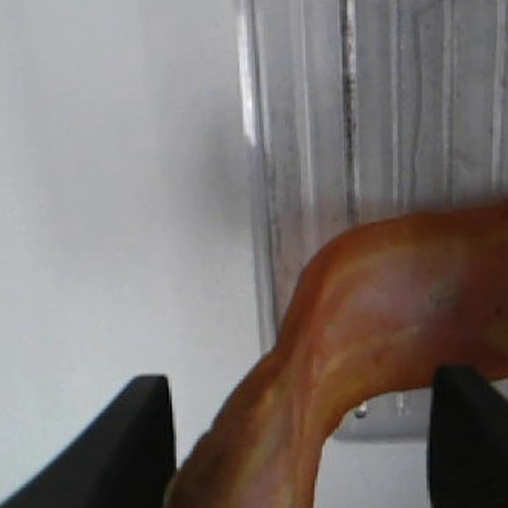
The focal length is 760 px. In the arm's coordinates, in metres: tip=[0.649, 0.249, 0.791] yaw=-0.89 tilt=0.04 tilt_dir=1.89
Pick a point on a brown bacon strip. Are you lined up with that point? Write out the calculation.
Brown bacon strip: pixel (421, 307)
Going straight down, the gripper lands at: (295, 403)
Offset right in the image ~ 0.028 m
Offset up in the image ~ -0.006 m (as if seen from straight overhead; perspective puts the point's pixel above the landing spot)
Image right, in the arm's axes = (cos(yaw), sin(yaw)) = (cos(-0.89), sin(-0.89)) = (0.629, -0.777)
Image up, in the arm's axes = (-sin(yaw), cos(yaw)) = (0.777, 0.629)
Move = offset right * image right + offset up * image up = 0.028 * (0.629, -0.777) + (-0.006) * (0.777, 0.629) = (0.013, -0.026) m
New position = tip + move = (0.649, 0.249) + (0.013, -0.026) = (0.662, 0.223) m
Length of the move = sqrt(0.013**2 + (-0.026)**2) = 0.029 m
Lined up (within 0.02 m)? 0.029 >= 0.02, so no
